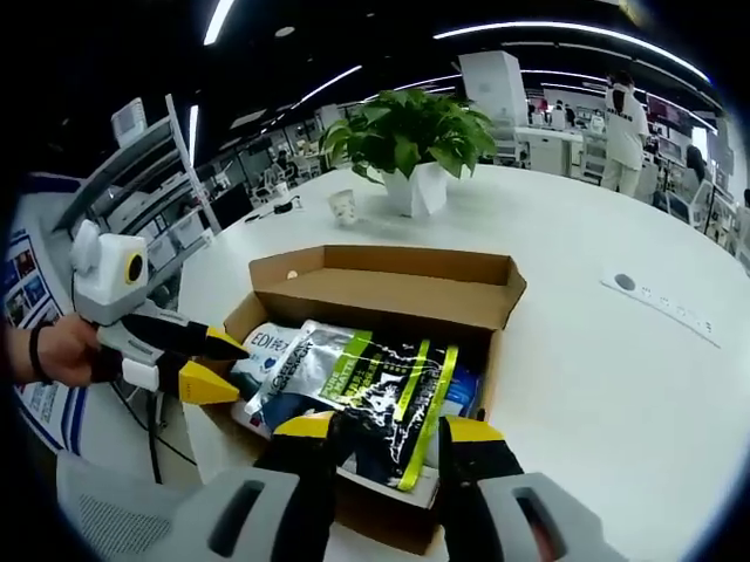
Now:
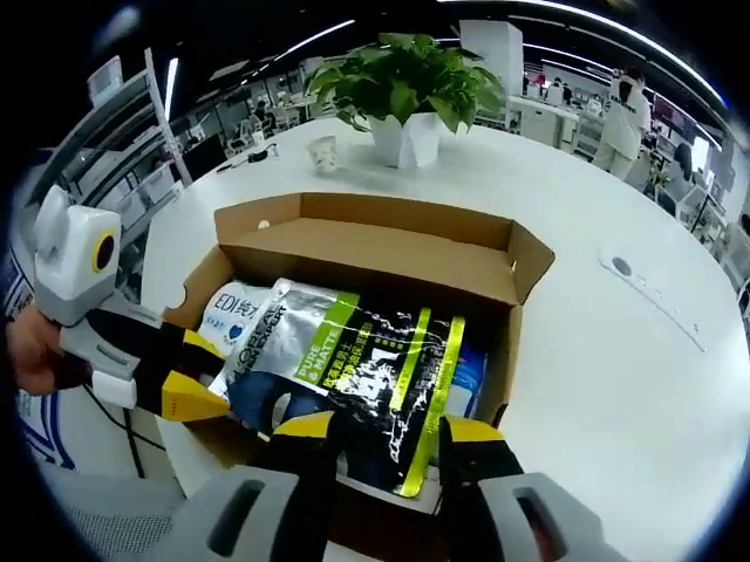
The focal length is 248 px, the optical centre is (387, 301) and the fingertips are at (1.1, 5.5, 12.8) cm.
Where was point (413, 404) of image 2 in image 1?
[413, 415]
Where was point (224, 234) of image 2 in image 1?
[258, 283]
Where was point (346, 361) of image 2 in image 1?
[360, 383]
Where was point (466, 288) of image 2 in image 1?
[457, 320]
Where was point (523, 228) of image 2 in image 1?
[513, 263]
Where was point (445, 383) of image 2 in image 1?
[440, 398]
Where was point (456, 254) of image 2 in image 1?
[457, 293]
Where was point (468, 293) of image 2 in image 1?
[458, 324]
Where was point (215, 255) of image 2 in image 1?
[250, 301]
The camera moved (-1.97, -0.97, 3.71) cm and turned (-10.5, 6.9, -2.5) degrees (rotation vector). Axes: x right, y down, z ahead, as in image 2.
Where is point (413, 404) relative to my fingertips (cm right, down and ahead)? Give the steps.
In image 1: (413, 415)
Lens distortion: too large to triangulate
Depth: about 13.0 cm
Right of the camera: about 1.5 cm
Down from the camera: about 5.7 cm
Offset = (right, down, depth) - fingertips = (1.5, 5.7, 13.0) - (1.1, 5.5, 12.8) = (0.4, 0.2, 0.2) cm
Between the fingers? yes
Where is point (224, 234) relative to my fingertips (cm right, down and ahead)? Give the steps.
In image 1: (258, 283)
Lens distortion: too large to triangulate
Depth: about 22.9 cm
Right of the camera: about -18.5 cm
Down from the camera: about -7.6 cm
Offset = (right, down, depth) - fingertips = (-18.5, -7.6, 22.9) - (1.1, 5.5, 12.8) = (-19.6, -13.1, 10.1) cm
Between the fingers? no
